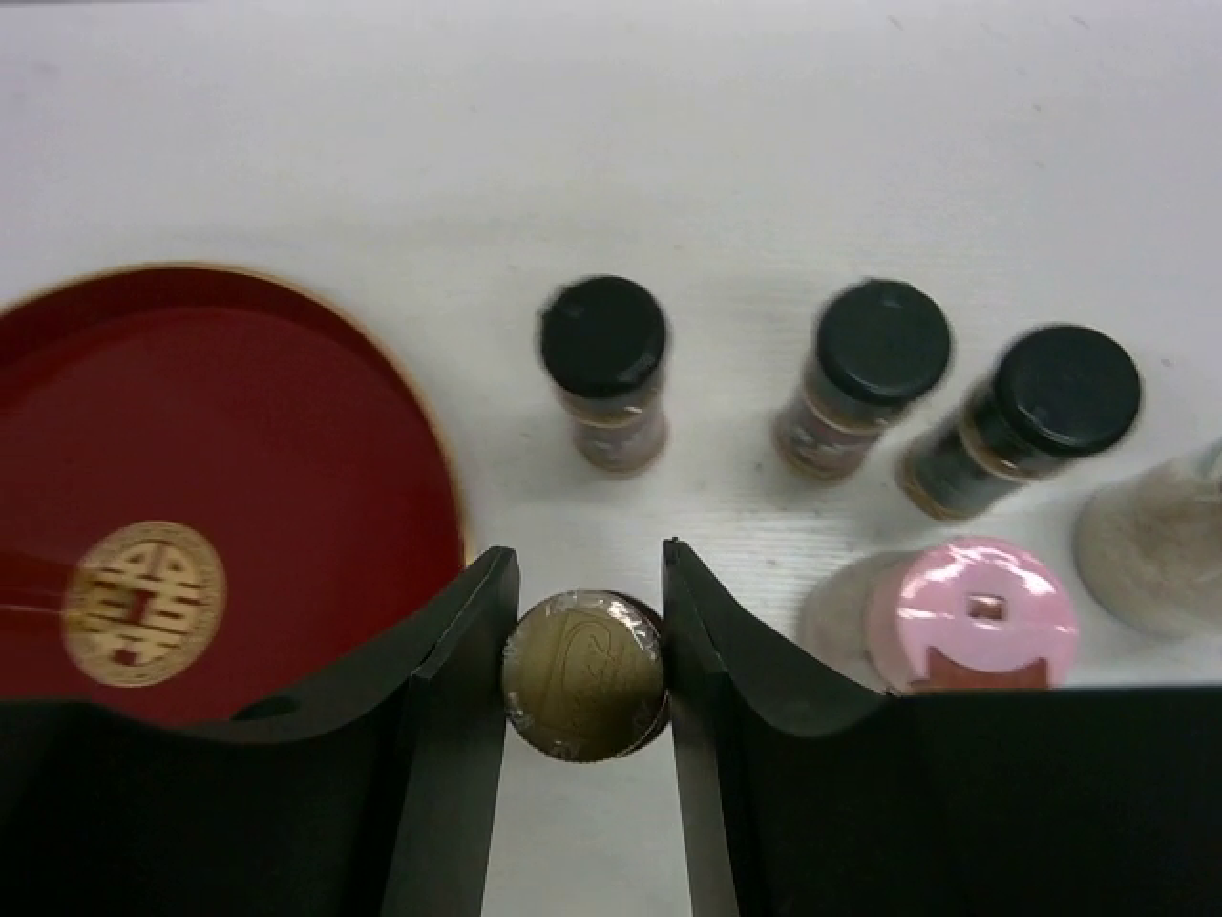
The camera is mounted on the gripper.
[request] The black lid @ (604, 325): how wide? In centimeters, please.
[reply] 4cm
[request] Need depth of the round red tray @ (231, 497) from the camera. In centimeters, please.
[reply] 33cm
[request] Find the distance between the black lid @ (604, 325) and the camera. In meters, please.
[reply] 0.23m
